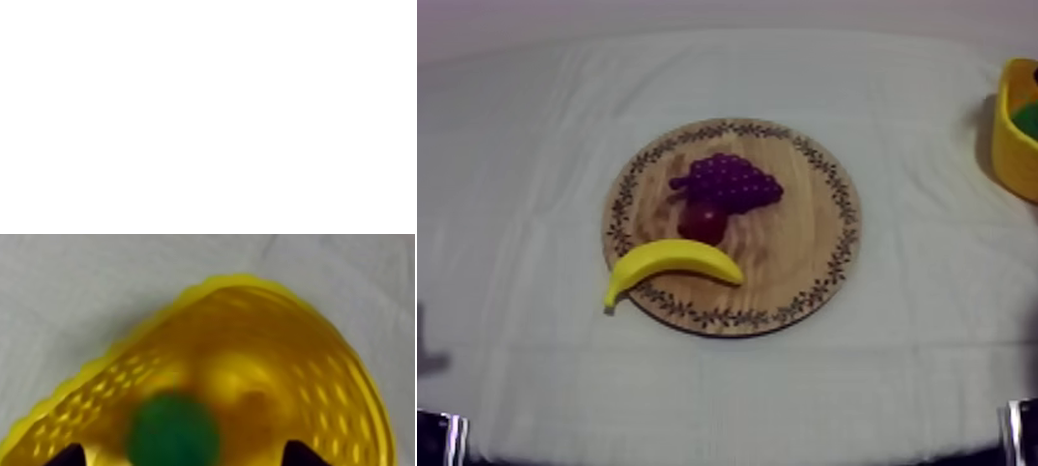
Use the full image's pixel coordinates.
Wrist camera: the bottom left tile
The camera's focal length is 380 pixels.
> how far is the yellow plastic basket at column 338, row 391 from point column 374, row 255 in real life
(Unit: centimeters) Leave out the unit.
16.6
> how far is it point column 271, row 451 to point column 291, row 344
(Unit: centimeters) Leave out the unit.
9.3
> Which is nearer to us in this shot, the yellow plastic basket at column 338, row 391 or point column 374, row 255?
yellow plastic basket at column 338, row 391
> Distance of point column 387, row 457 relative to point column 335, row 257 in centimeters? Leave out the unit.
18.4
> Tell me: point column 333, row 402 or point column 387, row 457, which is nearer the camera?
point column 387, row 457
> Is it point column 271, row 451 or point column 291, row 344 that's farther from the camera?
point column 271, row 451
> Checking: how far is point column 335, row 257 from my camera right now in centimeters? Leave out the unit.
31.5
